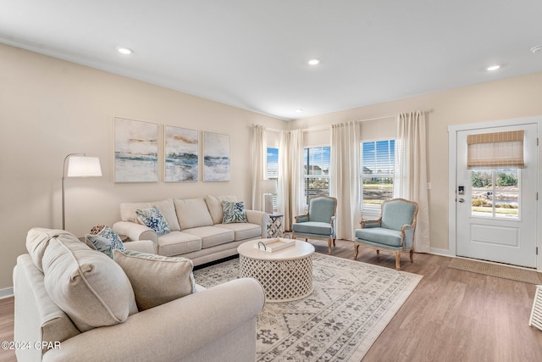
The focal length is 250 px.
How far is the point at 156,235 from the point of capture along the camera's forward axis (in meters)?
3.07

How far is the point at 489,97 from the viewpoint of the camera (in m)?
3.87

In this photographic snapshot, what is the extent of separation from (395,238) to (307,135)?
3.25 meters

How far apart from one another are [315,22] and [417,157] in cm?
314

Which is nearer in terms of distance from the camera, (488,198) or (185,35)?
(185,35)

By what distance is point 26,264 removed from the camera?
1.49 m

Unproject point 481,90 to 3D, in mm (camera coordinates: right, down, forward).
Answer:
(3262, -1405, 3936)

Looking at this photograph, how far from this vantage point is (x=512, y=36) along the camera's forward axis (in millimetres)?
2617

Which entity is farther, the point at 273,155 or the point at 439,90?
the point at 273,155

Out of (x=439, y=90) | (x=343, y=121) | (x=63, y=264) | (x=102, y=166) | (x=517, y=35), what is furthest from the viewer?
(x=343, y=121)

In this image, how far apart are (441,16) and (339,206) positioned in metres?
3.69

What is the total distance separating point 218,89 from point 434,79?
332 cm

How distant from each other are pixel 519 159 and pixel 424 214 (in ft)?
4.80

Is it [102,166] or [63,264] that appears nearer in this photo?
[63,264]

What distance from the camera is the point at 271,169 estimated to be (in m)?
6.09

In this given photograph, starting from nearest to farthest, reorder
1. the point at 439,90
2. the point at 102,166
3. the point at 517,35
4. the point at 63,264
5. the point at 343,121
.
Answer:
the point at 63,264 → the point at 517,35 → the point at 102,166 → the point at 439,90 → the point at 343,121

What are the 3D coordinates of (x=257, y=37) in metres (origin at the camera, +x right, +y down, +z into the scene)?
(-0.15, -1.50, 2.65)

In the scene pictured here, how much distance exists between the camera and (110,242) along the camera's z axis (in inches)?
76.3

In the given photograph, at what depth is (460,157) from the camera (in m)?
4.11

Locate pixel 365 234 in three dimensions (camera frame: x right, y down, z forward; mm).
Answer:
(1484, 839, 3990)

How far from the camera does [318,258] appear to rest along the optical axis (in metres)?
4.06

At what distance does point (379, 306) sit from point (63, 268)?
2.66 m

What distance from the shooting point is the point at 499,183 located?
3809mm
